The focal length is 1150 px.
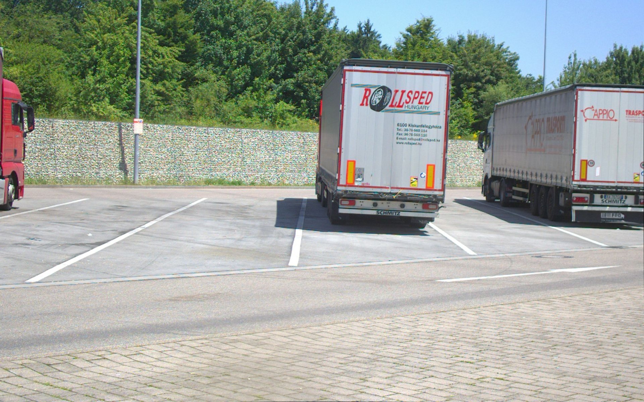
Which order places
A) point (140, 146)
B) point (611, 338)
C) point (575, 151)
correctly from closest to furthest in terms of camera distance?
1. point (611, 338)
2. point (575, 151)
3. point (140, 146)

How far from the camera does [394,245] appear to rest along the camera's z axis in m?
23.8

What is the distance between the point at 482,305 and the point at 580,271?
19.4ft

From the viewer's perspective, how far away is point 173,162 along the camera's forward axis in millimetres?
49914

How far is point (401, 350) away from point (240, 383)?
6.30 feet

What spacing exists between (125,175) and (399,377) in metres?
41.0

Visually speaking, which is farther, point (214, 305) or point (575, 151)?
point (575, 151)

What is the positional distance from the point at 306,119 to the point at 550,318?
47.5 meters

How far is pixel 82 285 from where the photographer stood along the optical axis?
15310 mm

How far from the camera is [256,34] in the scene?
57.5 metres

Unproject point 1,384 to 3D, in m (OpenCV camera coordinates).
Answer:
(-2.04, 1.20, 7.37)

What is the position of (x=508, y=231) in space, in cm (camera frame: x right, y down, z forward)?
(479, 88, 2921)

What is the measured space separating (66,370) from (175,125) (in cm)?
4287

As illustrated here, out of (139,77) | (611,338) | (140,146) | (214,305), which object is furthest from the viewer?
(139,77)

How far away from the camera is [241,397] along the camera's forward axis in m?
7.16

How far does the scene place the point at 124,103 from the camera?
51.4 metres

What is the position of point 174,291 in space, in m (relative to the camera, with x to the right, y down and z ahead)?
(-1.84, 1.20, 14.56)

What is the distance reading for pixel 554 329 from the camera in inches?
412

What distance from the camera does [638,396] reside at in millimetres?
7575

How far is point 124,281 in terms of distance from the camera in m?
16.1

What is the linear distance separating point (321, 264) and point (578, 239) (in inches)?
399

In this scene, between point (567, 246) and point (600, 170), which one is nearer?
point (567, 246)

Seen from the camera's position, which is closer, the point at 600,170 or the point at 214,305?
the point at 214,305
